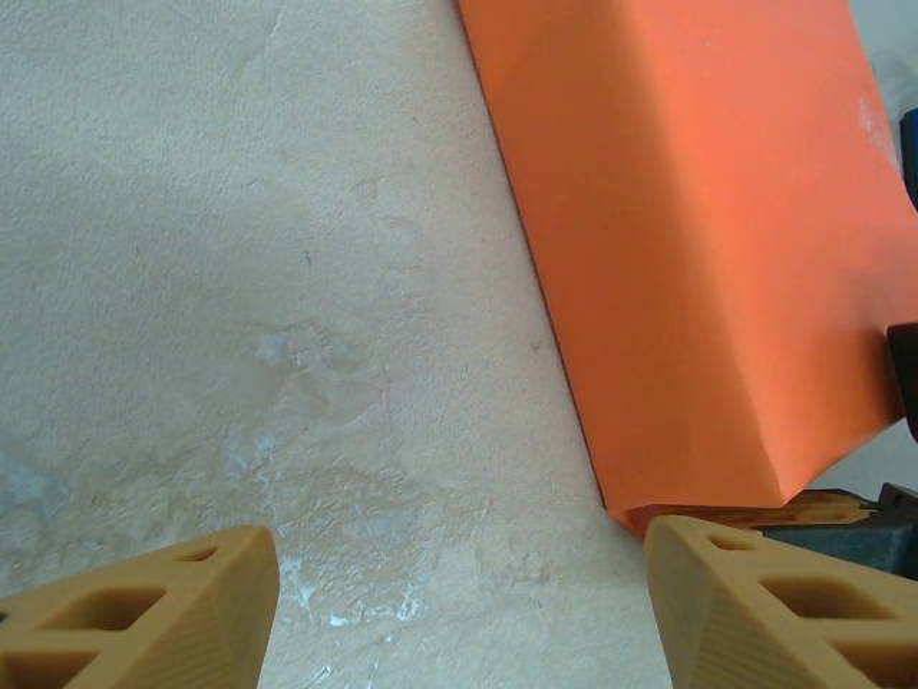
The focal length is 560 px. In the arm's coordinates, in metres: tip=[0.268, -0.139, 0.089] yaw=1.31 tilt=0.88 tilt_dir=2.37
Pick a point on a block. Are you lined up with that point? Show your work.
Block: pixel (689, 244)
Spot straight below the gripper: (320, 526)
Gap right in the image ≈ 0.078 m
Gap up in the image ≈ 0.077 m
Image right, in the arm's axes = (cos(yaw), sin(yaw)) = (cos(1.31), sin(1.31)) = (0.258, 0.966)
Image up, in the arm's axes = (-sin(yaw), cos(yaw)) = (-0.966, 0.258)
Move = gap right × image right + gap up × image up = 0.078 × (0.258, 0.966) + 0.077 × (-0.966, 0.258) = (-0.054, 0.095) m
New position = tip + move = (0.268, -0.139) + (-0.054, 0.095) = (0.214, -0.044) m
Distance to move = √((-0.054)² + 0.095²) = 0.109 m
Lined up (within 0.02 m)? 0.109 ≥ 0.02, so no
